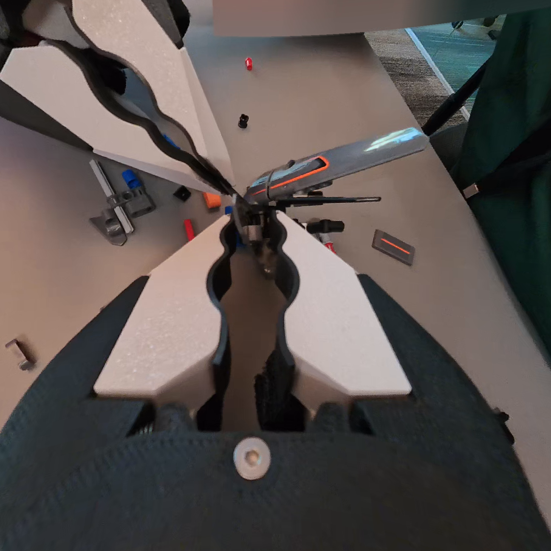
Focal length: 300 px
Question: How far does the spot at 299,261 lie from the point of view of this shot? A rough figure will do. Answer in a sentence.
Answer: Relative to the camera, the spot at 299,261 sits at a depth of 10 cm.

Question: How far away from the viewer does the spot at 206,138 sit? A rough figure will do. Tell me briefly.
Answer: The depth of the spot at 206,138 is 13 cm.

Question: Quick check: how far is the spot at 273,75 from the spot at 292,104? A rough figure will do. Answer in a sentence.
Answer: A straight line from the spot at 273,75 to the spot at 292,104 would be 4 cm long.

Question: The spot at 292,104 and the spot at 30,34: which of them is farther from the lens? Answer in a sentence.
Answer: Comparing how far the spot at 292,104 and the spot at 30,34 are from the camera, the farther is the spot at 292,104.

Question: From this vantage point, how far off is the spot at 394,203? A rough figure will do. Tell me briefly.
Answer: The spot at 394,203 is at a depth of 25 cm.

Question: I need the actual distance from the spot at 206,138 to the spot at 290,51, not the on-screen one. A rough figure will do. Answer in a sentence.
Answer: Between the spot at 206,138 and the spot at 290,51, the distance is 22 cm.

